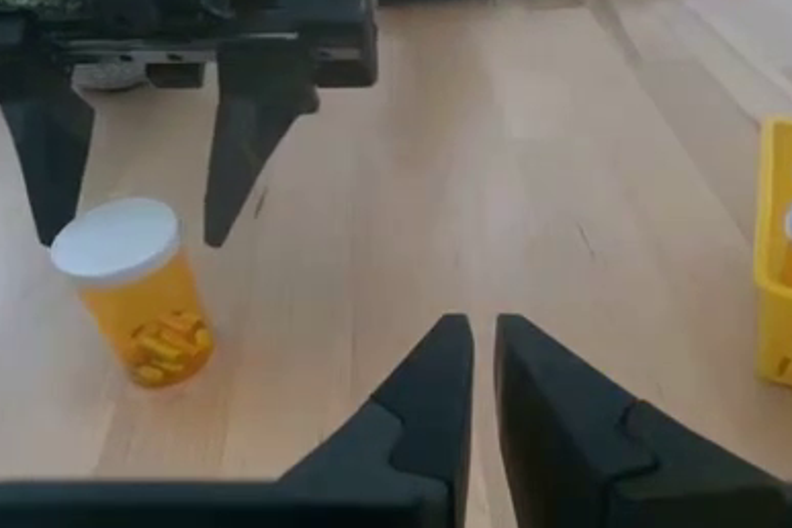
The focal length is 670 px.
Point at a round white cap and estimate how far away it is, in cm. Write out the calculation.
Pixel: (119, 242)
Edge pixels: (54, 260), (176, 225)
Size in pixels = sqrt((176 - 54)**2 + (260 - 225)**2) = 127 px
Actual size ~ 4.3 cm
Depth = focal length * actual size / size in pixels = 670 * 4.3 / 127 = 22.7 cm
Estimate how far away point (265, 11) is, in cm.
25.7
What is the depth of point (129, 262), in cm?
22.8
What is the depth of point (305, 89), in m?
0.276
